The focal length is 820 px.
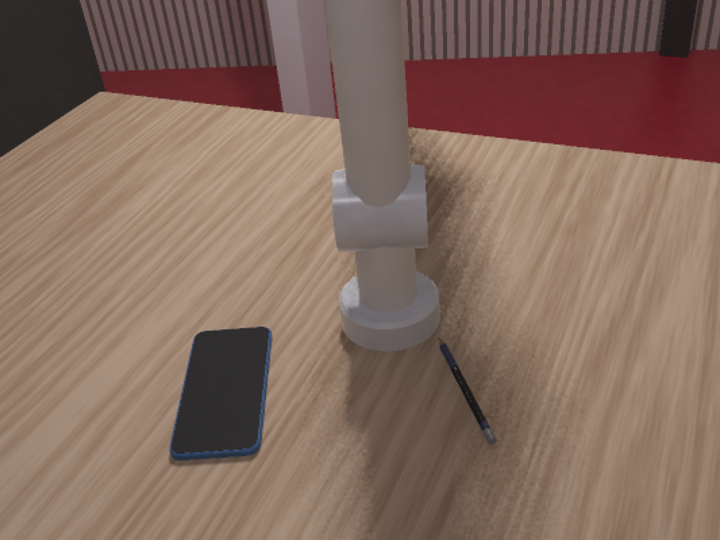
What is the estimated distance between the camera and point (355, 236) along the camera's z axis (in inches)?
27.71

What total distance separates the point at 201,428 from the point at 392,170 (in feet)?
0.894

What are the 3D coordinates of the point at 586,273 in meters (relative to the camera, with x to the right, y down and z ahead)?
(0.233, 0.003, 0.841)

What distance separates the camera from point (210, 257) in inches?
36.31

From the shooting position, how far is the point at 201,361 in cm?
76.9

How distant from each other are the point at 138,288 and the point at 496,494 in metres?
0.456

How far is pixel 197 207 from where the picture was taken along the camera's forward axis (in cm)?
101.3

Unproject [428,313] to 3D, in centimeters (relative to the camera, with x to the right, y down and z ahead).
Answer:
(6.4, 4.1, 76.1)

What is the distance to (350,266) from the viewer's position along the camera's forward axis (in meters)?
0.885

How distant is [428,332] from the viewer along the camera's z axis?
77.2cm

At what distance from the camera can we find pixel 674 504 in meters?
0.610

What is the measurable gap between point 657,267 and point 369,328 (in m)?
0.312

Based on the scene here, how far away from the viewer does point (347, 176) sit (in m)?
0.692

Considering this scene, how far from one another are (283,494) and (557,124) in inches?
90.68

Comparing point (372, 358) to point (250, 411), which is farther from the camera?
point (372, 358)

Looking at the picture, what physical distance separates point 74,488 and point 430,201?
51.3 centimetres

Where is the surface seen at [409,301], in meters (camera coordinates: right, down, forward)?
(0.047, 0.030, 0.766)

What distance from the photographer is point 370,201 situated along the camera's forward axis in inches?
27.17

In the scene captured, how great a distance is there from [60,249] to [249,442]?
0.419 metres
